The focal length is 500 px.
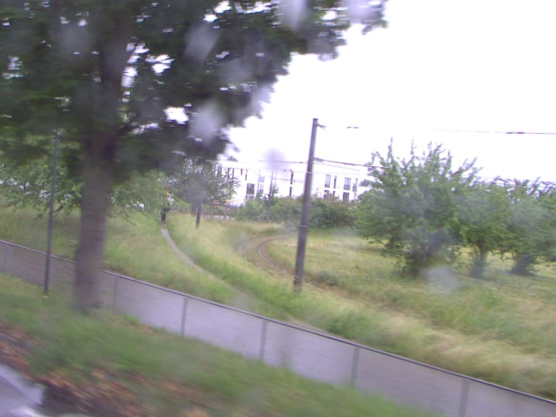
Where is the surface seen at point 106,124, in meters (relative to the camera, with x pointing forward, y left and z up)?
(5.22, 1.86, 0.87)

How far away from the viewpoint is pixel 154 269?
17.3 m

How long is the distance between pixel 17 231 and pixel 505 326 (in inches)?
761

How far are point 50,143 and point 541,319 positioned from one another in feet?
62.8

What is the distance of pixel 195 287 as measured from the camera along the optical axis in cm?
1626

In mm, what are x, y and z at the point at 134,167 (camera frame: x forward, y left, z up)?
(5756, 1710, 464)

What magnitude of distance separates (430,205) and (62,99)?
2349 centimetres

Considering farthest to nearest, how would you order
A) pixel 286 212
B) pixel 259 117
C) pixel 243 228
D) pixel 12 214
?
pixel 286 212 → pixel 243 228 → pixel 12 214 → pixel 259 117

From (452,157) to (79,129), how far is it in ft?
74.4

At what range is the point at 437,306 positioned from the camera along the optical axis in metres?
21.7

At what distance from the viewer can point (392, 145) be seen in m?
26.2

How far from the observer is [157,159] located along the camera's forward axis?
588cm

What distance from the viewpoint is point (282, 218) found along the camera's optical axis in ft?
188

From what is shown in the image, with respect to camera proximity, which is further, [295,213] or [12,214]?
[295,213]

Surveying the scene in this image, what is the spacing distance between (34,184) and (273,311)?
1344 cm

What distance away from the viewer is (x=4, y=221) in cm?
1966

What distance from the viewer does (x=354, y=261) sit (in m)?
34.7

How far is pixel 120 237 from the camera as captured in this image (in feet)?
66.3

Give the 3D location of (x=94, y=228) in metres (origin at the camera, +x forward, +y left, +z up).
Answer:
(6.33, 2.42, -0.26)

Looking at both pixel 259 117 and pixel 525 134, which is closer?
pixel 259 117

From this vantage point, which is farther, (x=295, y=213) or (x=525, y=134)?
(x=295, y=213)

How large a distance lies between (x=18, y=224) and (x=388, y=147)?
1858 centimetres

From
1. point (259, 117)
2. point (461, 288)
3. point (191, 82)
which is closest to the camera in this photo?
point (191, 82)
